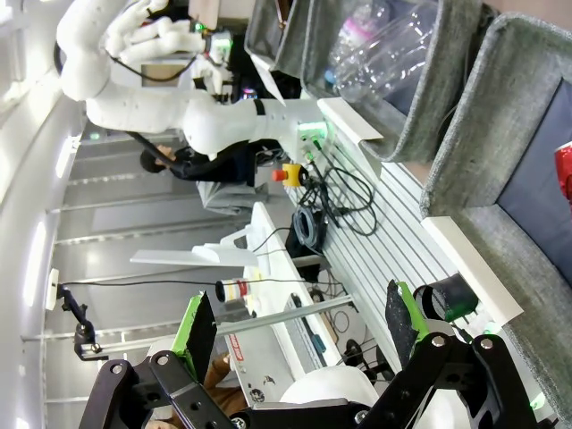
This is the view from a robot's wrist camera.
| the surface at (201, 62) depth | 1652 mm |
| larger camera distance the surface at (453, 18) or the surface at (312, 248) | the surface at (312, 248) |
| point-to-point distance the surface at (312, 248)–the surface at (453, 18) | 717 mm |
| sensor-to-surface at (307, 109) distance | 787 mm |
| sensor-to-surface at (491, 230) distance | 271 mm |
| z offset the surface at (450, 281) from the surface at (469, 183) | 176 mm |
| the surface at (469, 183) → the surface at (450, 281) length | 233 mm |
